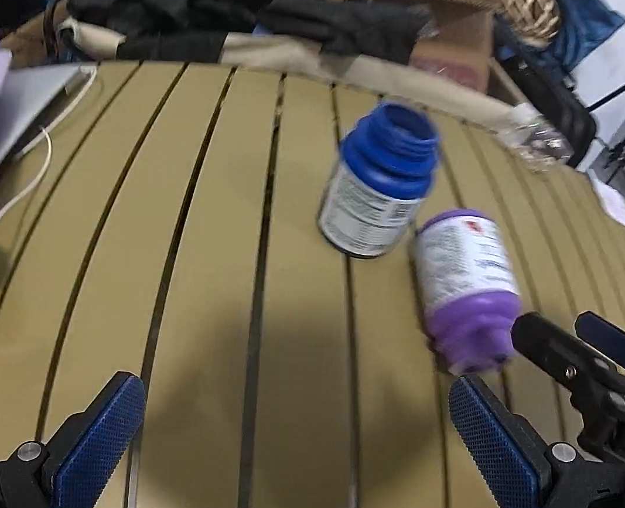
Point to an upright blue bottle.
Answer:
column 378, row 179
